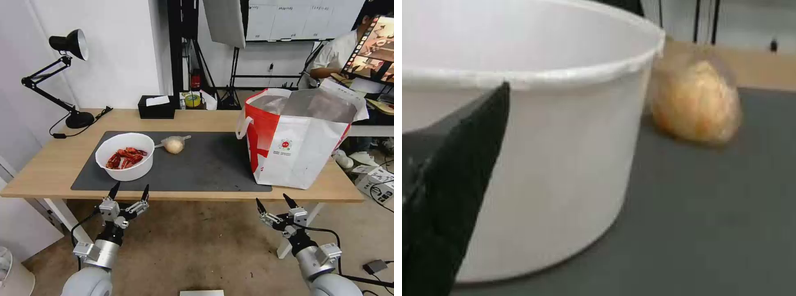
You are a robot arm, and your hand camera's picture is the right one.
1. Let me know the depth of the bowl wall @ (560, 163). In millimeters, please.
223 mm, roughly.
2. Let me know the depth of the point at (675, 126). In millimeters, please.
401 mm, roughly.
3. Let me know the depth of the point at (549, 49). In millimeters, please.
380 mm, roughly.
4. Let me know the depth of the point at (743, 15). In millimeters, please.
2932 mm, roughly.
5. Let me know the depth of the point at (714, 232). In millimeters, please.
296 mm, roughly.
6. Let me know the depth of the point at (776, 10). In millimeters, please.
2927 mm, roughly.
